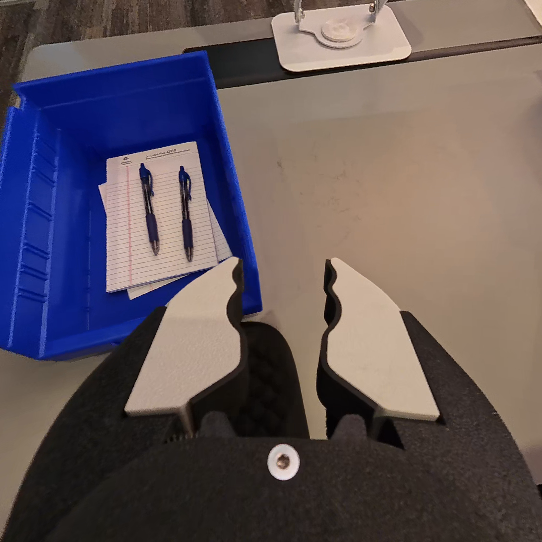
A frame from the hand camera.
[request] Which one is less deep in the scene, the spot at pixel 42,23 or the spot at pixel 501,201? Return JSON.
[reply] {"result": "spot at pixel 501,201"}
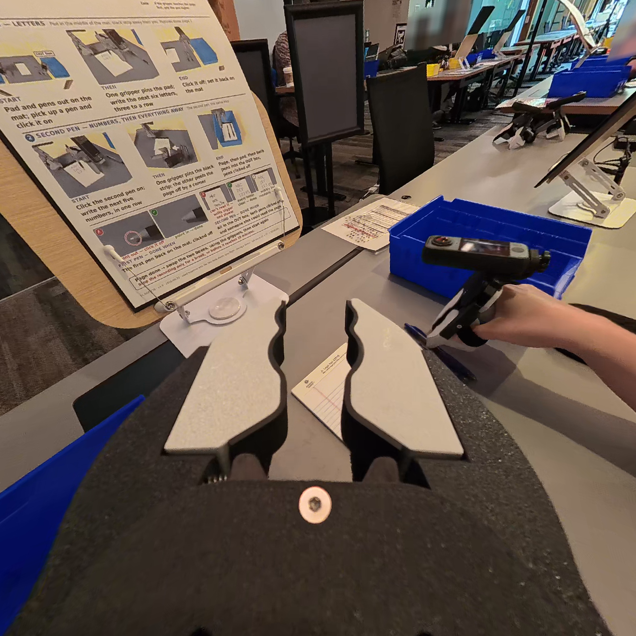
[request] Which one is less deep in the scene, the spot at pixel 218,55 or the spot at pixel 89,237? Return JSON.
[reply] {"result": "spot at pixel 89,237"}
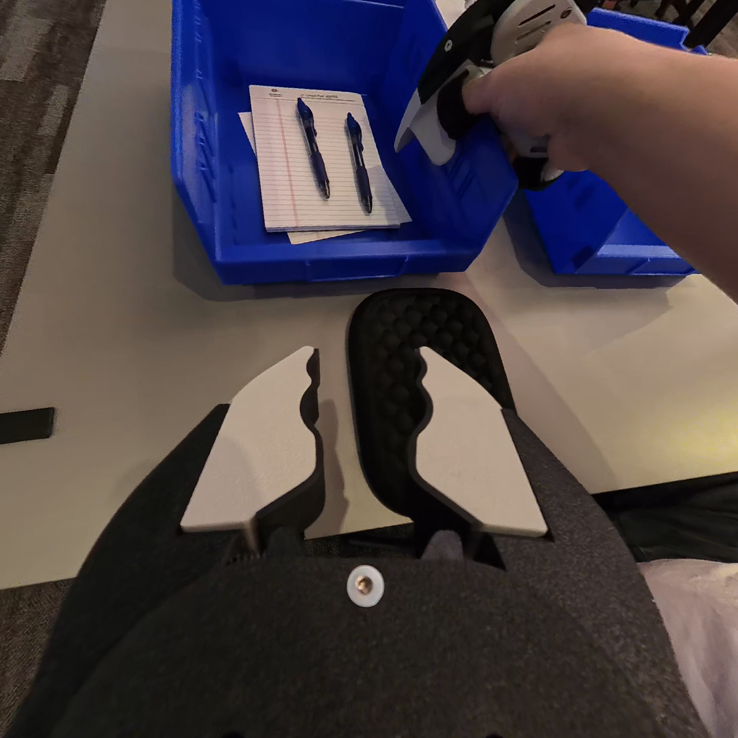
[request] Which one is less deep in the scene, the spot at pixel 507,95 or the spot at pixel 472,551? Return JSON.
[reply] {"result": "spot at pixel 472,551"}
